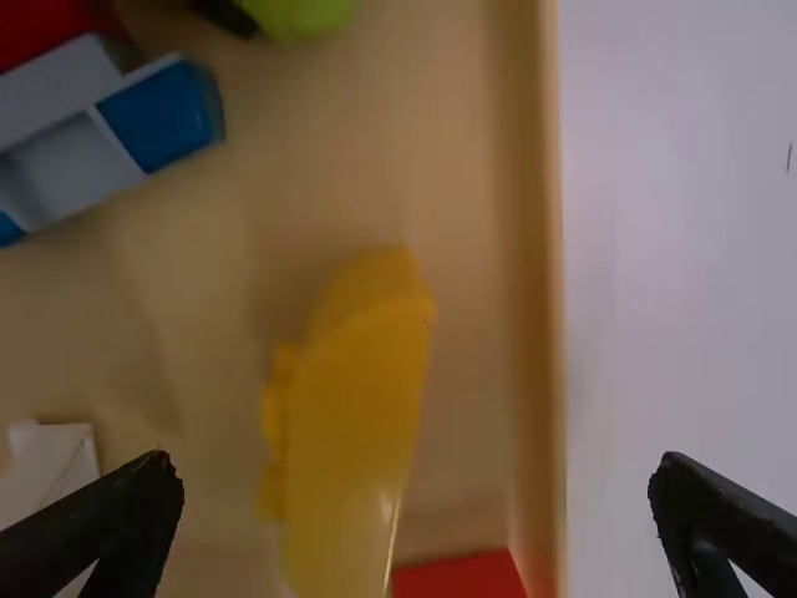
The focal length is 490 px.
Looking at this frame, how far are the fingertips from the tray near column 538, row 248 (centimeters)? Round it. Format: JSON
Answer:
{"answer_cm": 5}
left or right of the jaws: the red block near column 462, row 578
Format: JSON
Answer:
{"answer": "right"}
